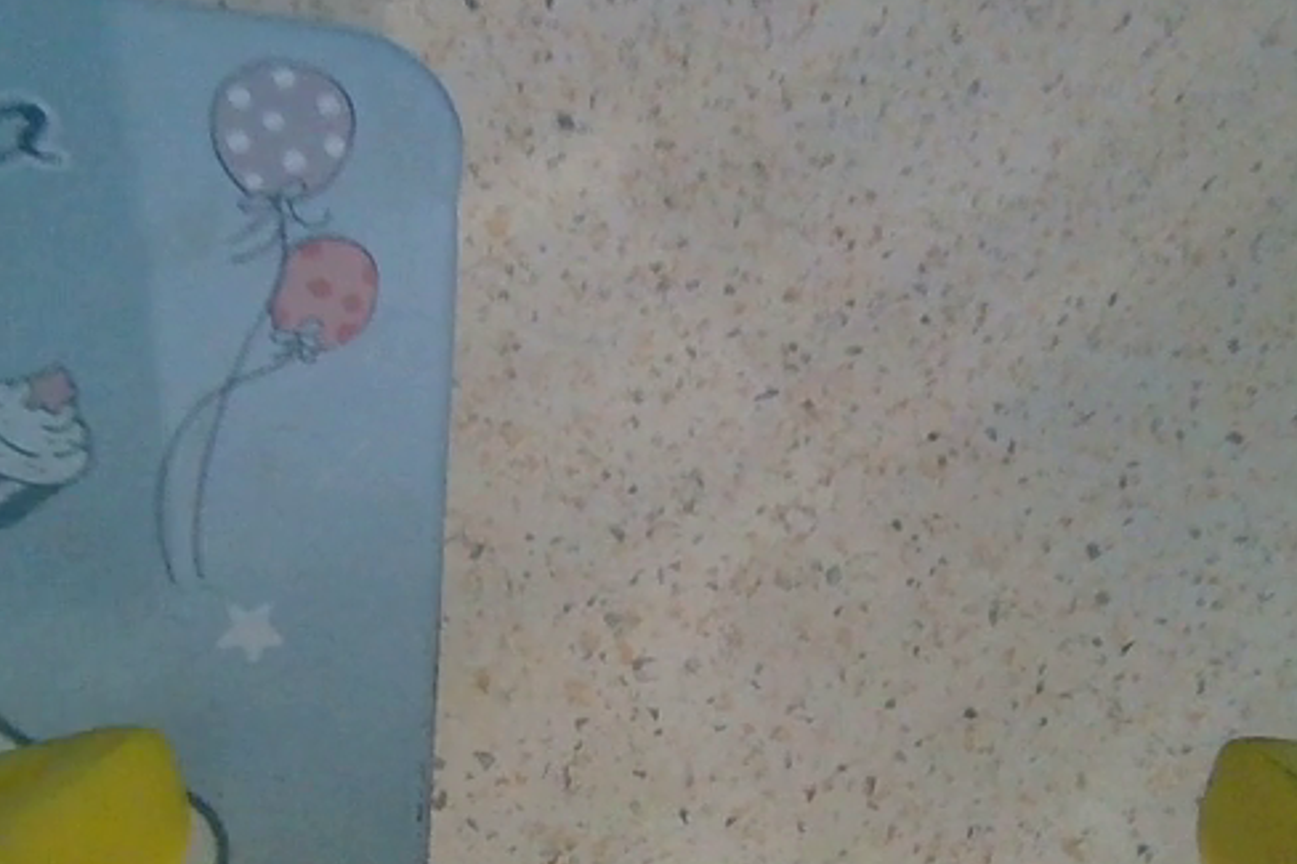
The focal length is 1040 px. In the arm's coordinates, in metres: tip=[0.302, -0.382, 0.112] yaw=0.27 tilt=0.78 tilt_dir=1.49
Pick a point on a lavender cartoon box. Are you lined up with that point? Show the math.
Lavender cartoon box: pixel (139, 237)
Spot straight below the gripper: (516, 731)
Offset right in the picture ~ -0.055 m
Offset up in the picture ~ 0.054 m
Picture right, in the arm's axes = (cos(yaw), sin(yaw)) = (cos(0.27), sin(0.27)) = (0.964, 0.267)
Picture up, in the arm's axes = (-sin(yaw), cos(yaw)) = (-0.267, 0.964)
Move = offset right * picture right + offset up * picture up = -0.055 * (0.964, 0.267) + 0.054 * (-0.267, 0.964) = (-0.067, 0.037) m
Goal = tip + move = (0.302, -0.382) + (-0.067, 0.037) = (0.235, -0.345) m
Distance to move = sqrt((-0.067)**2 + 0.037**2) = 0.077 m
Lined up (within 0.02 m)? 0.077 >= 0.02, so no
